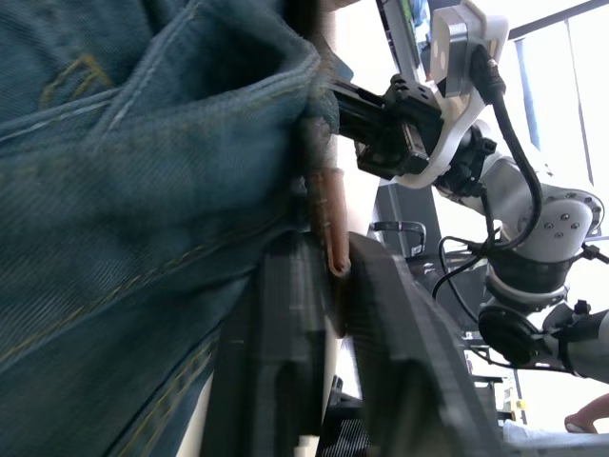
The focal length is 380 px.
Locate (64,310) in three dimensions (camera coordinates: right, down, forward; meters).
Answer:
(-0.047, 0.016, 0.074)

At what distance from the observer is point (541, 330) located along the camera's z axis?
0.319m

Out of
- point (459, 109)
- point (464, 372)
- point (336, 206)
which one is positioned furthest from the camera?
point (459, 109)

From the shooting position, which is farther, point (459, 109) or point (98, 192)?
point (459, 109)

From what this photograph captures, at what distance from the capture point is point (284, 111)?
8.3 centimetres

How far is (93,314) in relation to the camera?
0.257ft

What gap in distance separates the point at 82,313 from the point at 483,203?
25.2 cm

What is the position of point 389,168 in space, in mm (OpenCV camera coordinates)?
(49, -34, 216)

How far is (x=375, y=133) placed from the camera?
0.693 ft

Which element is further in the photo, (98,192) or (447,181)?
(447,181)

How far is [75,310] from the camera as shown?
0.075m

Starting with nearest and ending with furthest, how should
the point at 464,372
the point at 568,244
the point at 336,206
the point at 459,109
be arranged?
the point at 464,372 < the point at 336,206 < the point at 459,109 < the point at 568,244

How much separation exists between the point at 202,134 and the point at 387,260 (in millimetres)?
44

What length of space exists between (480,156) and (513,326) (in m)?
0.175

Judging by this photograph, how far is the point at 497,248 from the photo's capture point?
29.5 centimetres

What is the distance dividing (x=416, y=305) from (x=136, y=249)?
5.9 centimetres

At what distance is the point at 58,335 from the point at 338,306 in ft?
0.187

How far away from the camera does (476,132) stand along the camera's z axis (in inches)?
9.08

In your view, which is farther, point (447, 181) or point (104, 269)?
point (447, 181)

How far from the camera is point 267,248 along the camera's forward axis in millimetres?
72

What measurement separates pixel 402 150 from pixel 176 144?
0.156 meters

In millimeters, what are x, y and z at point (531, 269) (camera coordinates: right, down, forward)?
(179, 33, 293)

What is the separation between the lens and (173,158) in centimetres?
7.0
